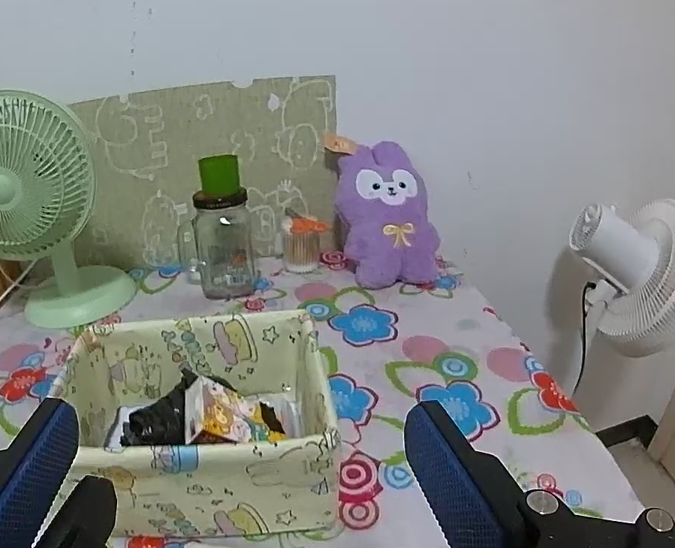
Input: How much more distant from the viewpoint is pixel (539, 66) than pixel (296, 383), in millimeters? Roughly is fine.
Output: The depth of pixel (539, 66) exceeds that of pixel (296, 383) by 306 mm.
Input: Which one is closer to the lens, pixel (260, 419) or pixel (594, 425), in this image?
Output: Between pixel (260, 419) and pixel (594, 425), the one closer to the camera is pixel (260, 419).
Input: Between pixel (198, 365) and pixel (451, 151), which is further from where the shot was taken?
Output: Checking pixel (451, 151) against pixel (198, 365), the farther from the camera turns out to be pixel (451, 151).
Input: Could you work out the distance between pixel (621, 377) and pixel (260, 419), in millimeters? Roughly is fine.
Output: The actual distance between pixel (621, 377) and pixel (260, 419) is close to 1163 mm.
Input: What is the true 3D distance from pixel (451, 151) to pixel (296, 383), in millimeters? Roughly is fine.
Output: A string stretched from pixel (451, 151) to pixel (296, 383) would measure 503 mm.
